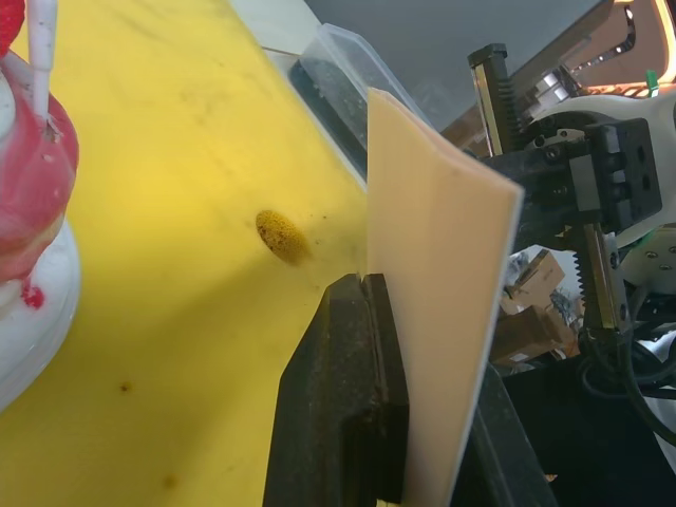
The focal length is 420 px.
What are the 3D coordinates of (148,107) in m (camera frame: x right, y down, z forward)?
(-0.109, -0.084, 0.237)

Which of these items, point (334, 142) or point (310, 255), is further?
point (334, 142)

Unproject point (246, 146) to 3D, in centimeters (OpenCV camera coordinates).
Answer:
(-6.4, -7.5, 28.8)

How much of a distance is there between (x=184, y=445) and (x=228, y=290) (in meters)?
0.08

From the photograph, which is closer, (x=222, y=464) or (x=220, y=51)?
(x=222, y=464)

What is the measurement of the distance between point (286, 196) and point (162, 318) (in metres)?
0.14

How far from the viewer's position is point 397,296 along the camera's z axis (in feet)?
0.22

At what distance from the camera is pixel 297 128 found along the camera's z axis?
358 millimetres

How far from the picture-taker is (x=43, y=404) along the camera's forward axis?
131 mm

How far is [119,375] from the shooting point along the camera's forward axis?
0.491 ft

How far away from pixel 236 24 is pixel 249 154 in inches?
7.11

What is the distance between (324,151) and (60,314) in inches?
10.73

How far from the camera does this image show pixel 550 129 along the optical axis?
0.15m

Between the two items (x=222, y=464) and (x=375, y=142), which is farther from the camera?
(x=222, y=464)

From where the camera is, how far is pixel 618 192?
128mm

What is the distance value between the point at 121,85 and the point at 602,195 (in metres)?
0.24

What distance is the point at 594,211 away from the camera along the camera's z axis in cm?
13.2

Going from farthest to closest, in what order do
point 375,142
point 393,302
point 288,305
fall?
point 288,305
point 375,142
point 393,302

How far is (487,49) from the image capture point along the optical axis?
16.7 cm

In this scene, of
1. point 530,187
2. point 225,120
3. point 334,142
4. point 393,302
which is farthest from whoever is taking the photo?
point 334,142

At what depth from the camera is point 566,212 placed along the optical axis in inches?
5.37

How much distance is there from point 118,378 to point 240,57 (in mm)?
296

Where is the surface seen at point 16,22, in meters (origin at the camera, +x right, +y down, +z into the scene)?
(-0.077, -0.056, 0.099)
